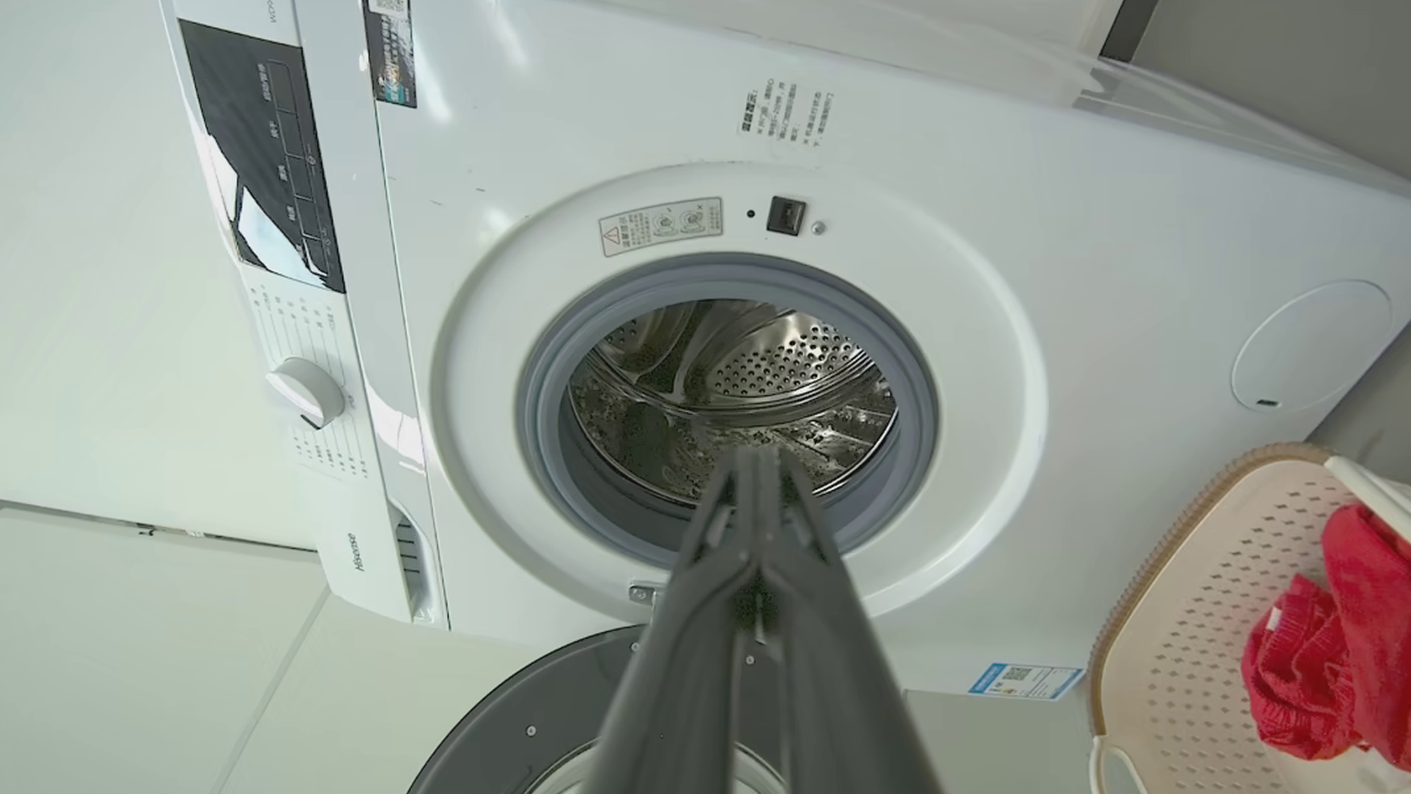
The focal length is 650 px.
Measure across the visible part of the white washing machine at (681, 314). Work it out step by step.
Real size ≈ 81.7 cm
Opposite edges: (239, 267), (1350, 385)
Apparent size = √((1350 − 239)² + (385 − 267)²) = 1117 px
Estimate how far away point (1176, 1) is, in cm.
78.3
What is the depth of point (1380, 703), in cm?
37.5
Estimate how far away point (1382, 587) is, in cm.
39.0
